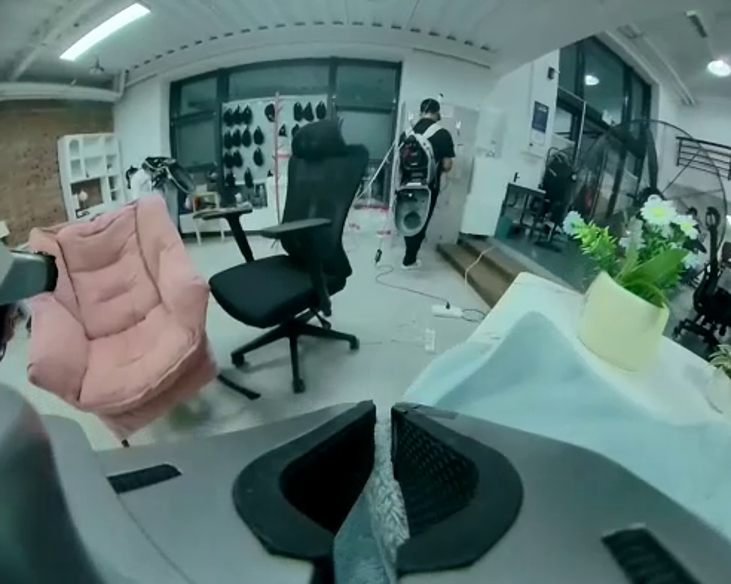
[request] In terms of distance to the camera, which is greater: point (x=207, y=360) or point (x=505, y=164)?
[A] point (x=207, y=360)
[B] point (x=505, y=164)
[reply] B
[request] does point (x=317, y=425) sit closer to the lens than point (x=571, y=135) does
[A] No
[B] Yes
[reply] B
[request] Depth reading at point (x=430, y=326)?
[A] 0.70m
[B] 1.43m
[C] 0.34m
[D] 0.17m
[reply] B
[request] Tell me the distance from the viewpoint to point (x=387, y=274).
[A] 2.09m
[B] 3.91m
[C] 7.32m
[reply] A
